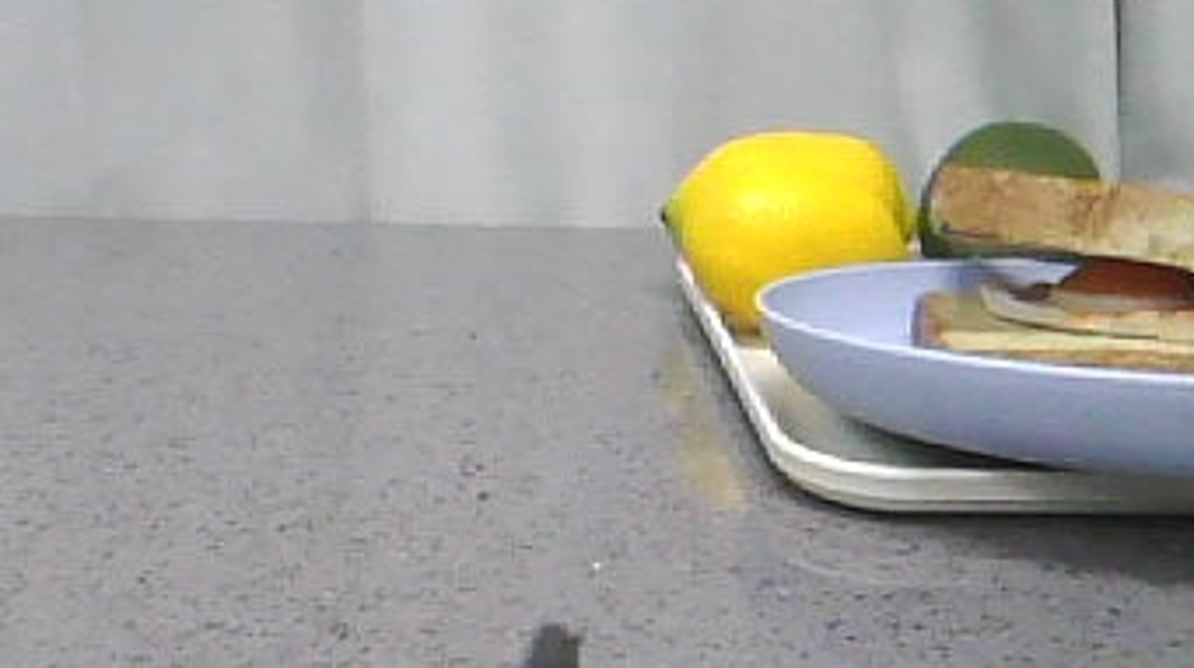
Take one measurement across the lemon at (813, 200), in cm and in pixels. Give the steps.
True size ~ 8.3 cm
Edges: (687, 262), (891, 163)
Size in the image = sqrt((891 - 687)**2 + (262 - 163)**2) = 227 px
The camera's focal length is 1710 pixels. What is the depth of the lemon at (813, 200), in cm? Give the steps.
Distance from the camera = focal length * true size / size in the image = 1710 * 8.3 / 227 = 62.5 cm
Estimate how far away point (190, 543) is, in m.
0.42
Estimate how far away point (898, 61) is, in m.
0.76
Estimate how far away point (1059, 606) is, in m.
0.40
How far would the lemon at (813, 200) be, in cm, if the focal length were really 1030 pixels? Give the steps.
Distance from the camera = focal length * true size / size in the image = 1030 * 8.3 / 227 = 37.7 cm
